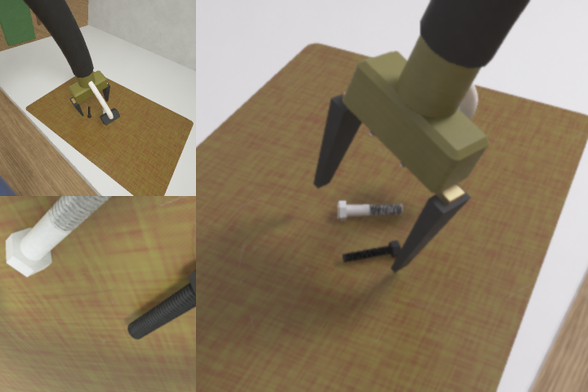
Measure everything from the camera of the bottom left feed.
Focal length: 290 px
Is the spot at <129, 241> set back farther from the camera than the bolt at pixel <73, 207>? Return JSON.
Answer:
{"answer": true}
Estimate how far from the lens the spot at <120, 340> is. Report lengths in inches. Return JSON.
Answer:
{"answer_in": 6.1}
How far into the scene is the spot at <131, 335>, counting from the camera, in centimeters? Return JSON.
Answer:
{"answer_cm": 12.9}
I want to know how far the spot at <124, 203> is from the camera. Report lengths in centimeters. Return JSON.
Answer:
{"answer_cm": 8.8}
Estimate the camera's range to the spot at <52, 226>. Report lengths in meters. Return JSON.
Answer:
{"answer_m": 0.086}
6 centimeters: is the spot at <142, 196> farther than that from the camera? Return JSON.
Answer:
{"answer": true}
